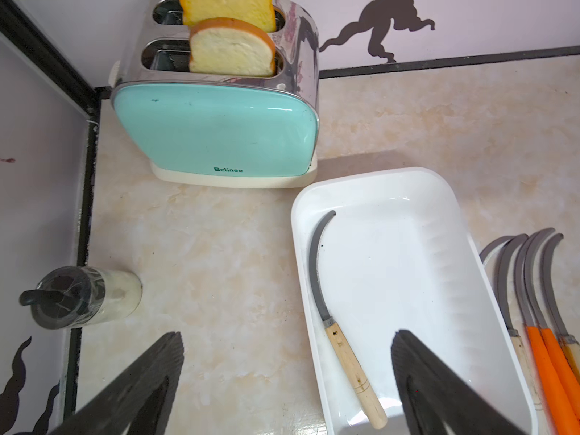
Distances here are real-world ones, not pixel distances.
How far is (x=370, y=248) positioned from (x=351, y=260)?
3.7 centimetres

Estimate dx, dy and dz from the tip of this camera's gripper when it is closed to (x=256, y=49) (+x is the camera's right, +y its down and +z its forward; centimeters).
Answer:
(-3.3, -21.1, 14.9)

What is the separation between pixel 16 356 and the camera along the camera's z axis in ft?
1.010

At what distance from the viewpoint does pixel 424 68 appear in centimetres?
52.6

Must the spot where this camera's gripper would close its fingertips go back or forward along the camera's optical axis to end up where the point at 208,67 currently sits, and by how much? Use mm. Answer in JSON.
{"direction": "forward", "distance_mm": 160}

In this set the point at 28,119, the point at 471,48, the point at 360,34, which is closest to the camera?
the point at 28,119

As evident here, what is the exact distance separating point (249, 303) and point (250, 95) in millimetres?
270

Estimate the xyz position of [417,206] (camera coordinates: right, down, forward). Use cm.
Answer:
(21.3, -1.9, 41.3)

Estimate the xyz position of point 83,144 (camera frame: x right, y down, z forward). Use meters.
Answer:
(-0.388, -0.129, 0.444)

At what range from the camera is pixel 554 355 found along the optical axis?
0.377 meters

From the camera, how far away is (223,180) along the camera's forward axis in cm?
38.6

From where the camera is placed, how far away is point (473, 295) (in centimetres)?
35.2

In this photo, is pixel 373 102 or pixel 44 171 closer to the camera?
pixel 44 171

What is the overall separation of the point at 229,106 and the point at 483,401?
0.262 m

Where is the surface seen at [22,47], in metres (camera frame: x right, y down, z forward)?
(-0.394, -0.234, 0.340)

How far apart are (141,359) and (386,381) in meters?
0.377

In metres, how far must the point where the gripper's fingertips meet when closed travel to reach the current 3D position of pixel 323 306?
0.284

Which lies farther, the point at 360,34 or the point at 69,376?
the point at 360,34

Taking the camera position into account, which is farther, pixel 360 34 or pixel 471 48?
pixel 471 48

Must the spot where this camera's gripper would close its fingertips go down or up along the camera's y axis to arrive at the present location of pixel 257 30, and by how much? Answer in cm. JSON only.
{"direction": "up", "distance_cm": 22.5}

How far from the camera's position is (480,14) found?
1.584 feet

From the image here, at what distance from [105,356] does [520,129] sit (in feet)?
2.661

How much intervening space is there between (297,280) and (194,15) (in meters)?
0.344

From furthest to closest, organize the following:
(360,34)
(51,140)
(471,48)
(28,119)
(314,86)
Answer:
(471,48) > (360,34) > (51,140) > (28,119) > (314,86)

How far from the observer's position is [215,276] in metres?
0.376

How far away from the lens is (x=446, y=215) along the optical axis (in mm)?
375

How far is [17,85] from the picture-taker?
1.106 feet
